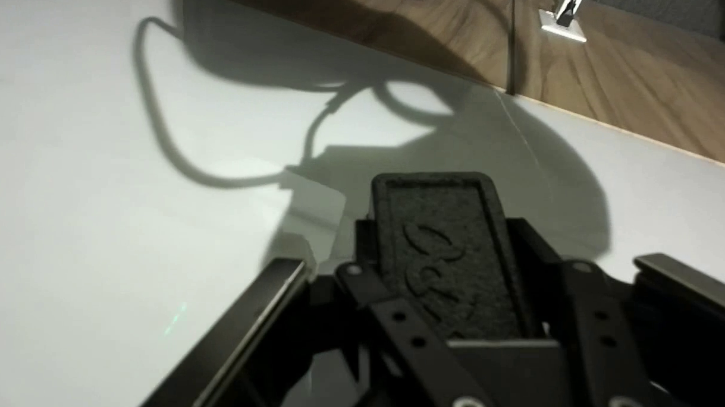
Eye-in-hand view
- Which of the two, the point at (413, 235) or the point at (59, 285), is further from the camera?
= point at (59, 285)
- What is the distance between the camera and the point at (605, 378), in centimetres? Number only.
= 7.4
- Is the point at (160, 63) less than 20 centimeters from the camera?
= No.
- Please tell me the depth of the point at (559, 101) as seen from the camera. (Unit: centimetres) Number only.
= 52.6
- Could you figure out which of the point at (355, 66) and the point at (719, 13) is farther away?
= point at (719, 13)
